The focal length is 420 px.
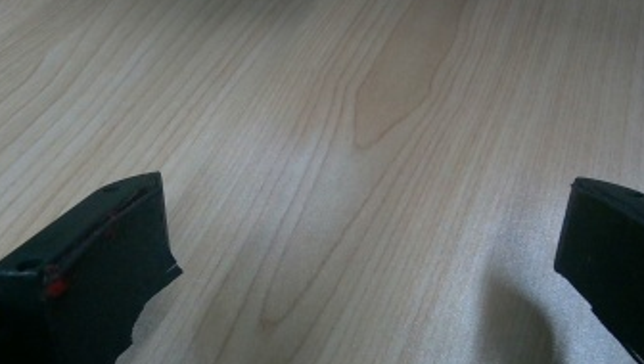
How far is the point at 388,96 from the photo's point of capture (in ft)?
0.459

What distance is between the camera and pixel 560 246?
88 mm

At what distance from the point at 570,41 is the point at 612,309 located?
0.111m

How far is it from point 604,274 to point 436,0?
0.126 metres

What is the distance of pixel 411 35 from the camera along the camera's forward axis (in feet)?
0.509

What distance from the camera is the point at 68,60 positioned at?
0.524ft

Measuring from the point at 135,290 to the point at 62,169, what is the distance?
0.251 feet

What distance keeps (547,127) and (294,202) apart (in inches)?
3.24

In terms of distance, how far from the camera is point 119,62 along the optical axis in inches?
6.20

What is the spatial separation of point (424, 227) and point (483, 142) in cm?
3.5

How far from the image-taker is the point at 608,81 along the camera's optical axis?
0.138m

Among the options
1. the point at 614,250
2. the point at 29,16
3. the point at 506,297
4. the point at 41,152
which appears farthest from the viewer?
the point at 29,16

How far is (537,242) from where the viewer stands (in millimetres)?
110

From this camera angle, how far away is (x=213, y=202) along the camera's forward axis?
4.82 inches

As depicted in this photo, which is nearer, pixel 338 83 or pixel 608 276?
pixel 608 276

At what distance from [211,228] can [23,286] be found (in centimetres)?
6.3

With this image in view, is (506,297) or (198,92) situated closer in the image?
(506,297)

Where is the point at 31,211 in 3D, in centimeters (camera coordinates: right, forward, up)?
(-8.7, 12.5, -0.9)

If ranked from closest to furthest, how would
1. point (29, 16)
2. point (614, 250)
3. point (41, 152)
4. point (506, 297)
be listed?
point (614, 250), point (506, 297), point (41, 152), point (29, 16)

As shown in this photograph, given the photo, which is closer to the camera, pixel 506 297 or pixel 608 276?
pixel 608 276

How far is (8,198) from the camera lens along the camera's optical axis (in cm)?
12.8

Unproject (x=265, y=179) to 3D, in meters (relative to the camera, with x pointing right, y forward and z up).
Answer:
(-0.017, 0.126, 0.001)

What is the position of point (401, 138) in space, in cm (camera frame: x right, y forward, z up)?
(2.5, 13.0, 1.4)
